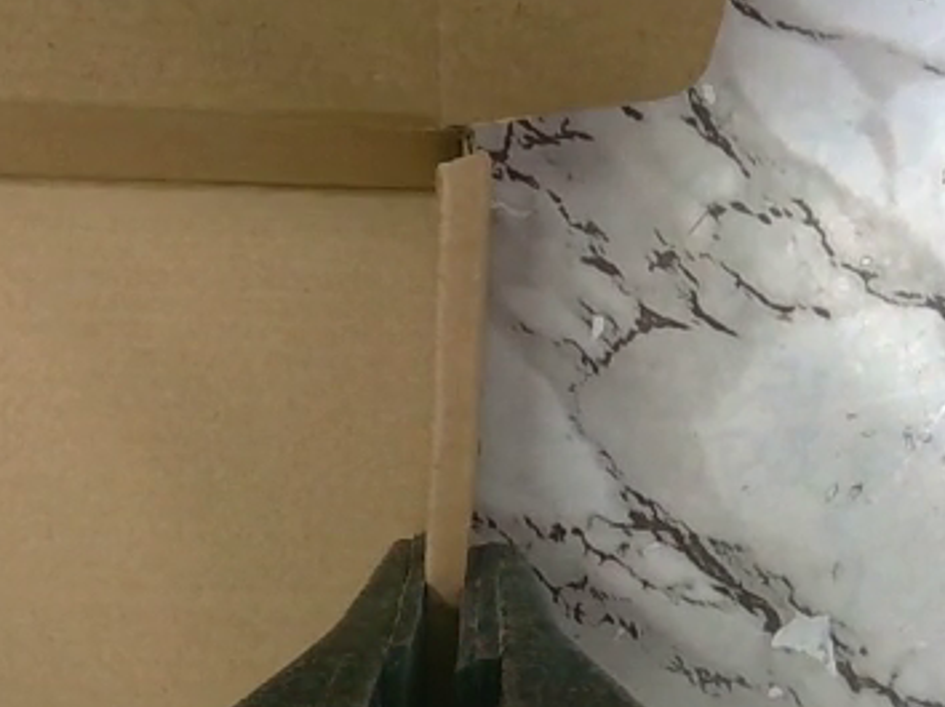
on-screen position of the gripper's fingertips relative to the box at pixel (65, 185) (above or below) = below
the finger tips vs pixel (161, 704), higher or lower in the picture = higher
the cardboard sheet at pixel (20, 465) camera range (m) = 0.156
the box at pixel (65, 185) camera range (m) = 0.148
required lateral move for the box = left
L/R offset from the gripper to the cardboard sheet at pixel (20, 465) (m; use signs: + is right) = -0.065
